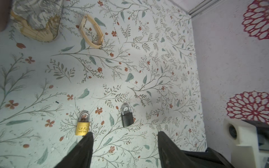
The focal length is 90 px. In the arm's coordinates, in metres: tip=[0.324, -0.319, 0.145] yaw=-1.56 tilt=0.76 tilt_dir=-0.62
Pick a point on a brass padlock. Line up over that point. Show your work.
Brass padlock: at (82, 128)
Where the gripper would land: (94, 114)
Gap right in the image ≈ -0.025 m
Gap up in the image ≈ -0.024 m
Image right, in the arm's axes = (cos(yaw), sin(yaw)) = (cos(-1.56), sin(-1.56)) = (0.011, -1.000)
Image up, in the arm's axes = (-sin(yaw), cos(yaw)) = (1.000, 0.011)
Move = gap right × image right + gap up × image up = -0.025 × (0.011, -1.000) + (-0.024) × (1.000, 0.011) = (-0.024, 0.025) m
New position = tip + move = (0.324, -0.319) + (-0.024, 0.025) = (0.300, -0.294) m
Distance to move = √((-0.024)² + 0.025²) = 0.035 m
Lined up already (within 0.02 m)? 0.035 ≥ 0.02, so no
